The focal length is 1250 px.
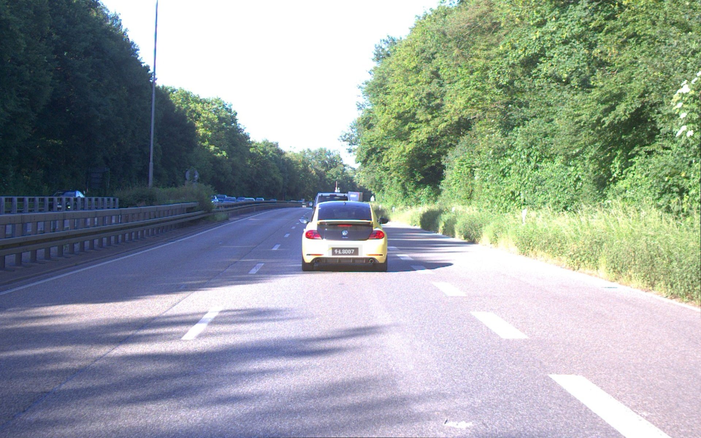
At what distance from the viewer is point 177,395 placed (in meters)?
9.76

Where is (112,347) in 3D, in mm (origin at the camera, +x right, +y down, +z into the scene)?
(-2384, 1339, 12680)

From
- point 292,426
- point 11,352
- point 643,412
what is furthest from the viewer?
point 11,352

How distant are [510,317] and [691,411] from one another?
280 inches

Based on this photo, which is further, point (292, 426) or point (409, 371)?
point (409, 371)

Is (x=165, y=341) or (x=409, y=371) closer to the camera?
(x=409, y=371)

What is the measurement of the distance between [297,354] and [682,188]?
19992 millimetres

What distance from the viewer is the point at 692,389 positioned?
33.9 feet

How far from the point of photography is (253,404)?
926 cm

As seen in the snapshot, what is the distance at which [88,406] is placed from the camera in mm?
9238

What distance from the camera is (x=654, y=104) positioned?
30.3 metres

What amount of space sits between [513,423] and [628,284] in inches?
581

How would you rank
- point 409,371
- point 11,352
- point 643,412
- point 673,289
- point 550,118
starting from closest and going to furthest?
1. point 643,412
2. point 409,371
3. point 11,352
4. point 673,289
5. point 550,118

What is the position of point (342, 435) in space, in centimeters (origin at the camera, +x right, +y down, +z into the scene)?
(-4, 142, 810)

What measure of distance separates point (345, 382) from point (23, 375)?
9.09 ft

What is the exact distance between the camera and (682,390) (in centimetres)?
1022

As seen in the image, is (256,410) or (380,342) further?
(380,342)

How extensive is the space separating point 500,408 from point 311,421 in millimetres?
1500

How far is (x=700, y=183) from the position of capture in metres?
28.2

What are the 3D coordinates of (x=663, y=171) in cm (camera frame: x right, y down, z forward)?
(738, -101, 2924)

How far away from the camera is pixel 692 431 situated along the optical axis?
8.31 meters

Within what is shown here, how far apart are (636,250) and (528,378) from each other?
1265cm

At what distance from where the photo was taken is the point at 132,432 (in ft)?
27.3
